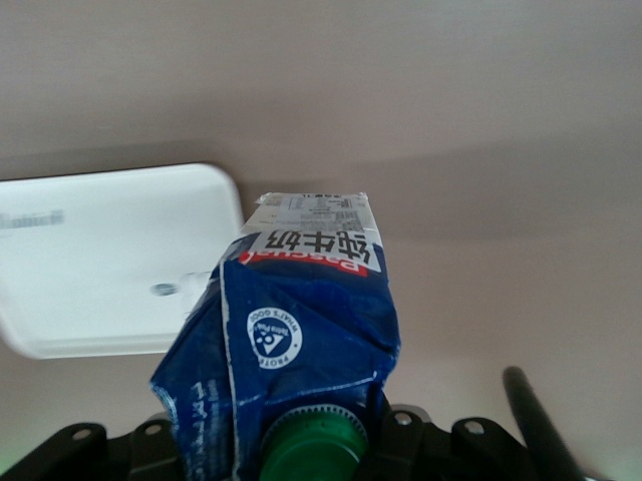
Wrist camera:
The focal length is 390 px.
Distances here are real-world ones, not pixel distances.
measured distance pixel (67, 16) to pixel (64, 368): 40.6cm
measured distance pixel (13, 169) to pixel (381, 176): 36.1cm
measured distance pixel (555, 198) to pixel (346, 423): 36.3cm
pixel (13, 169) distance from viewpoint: 37.9cm
